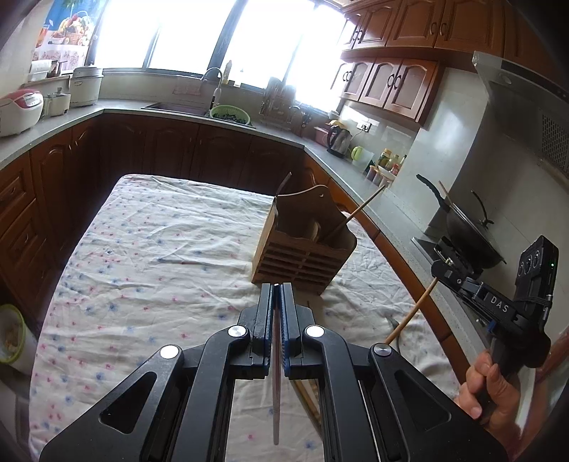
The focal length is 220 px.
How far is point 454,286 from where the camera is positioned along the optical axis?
0.548ft

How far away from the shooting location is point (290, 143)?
140.3 centimetres

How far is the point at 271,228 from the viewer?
0.322m

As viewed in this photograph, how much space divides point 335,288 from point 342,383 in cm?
41.9

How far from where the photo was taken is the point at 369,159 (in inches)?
53.42

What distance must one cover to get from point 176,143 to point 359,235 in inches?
47.74

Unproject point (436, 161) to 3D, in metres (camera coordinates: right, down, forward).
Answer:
(0.778, -0.342, 0.799)

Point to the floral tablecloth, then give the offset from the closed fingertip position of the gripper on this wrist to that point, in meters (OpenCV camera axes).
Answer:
[149,256], offset (-0.218, 0.006, 0.212)

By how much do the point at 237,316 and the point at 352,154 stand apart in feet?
4.411

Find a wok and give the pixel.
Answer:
[469,231]

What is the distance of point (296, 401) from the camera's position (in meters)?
0.230

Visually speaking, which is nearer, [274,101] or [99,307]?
[99,307]

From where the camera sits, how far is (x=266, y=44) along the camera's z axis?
4.810 feet

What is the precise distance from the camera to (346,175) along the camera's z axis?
1117 millimetres

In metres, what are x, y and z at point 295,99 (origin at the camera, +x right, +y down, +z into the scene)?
(0.198, -1.212, 1.717)

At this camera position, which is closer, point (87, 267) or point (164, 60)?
point (87, 267)

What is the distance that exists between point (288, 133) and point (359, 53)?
93.0 centimetres

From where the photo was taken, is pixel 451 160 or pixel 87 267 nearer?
pixel 87 267

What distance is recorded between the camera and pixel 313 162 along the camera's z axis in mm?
1294

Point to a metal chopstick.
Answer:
(276, 373)

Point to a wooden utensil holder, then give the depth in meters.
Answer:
(302, 249), 0.346 meters
